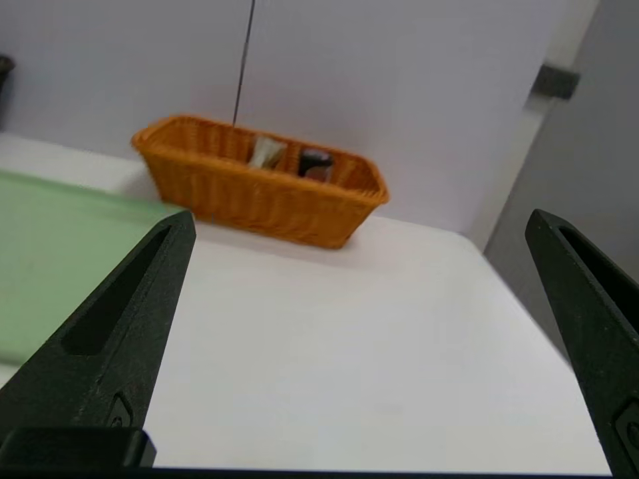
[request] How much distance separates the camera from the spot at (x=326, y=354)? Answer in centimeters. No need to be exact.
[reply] 35
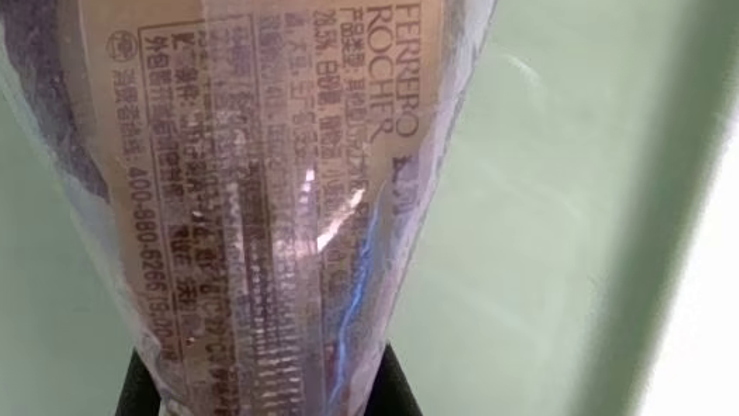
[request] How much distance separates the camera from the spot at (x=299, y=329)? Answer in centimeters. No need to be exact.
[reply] 8
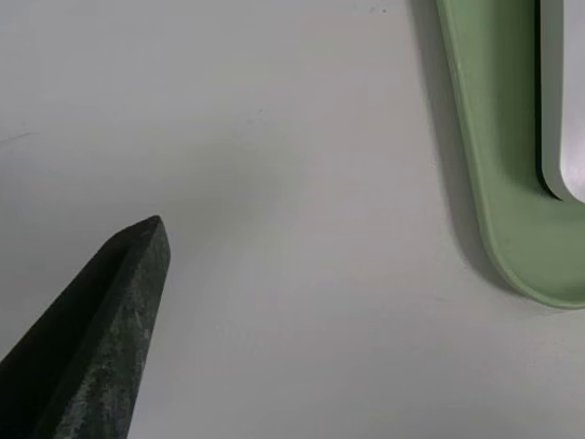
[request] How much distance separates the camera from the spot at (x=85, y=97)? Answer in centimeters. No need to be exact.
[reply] 24
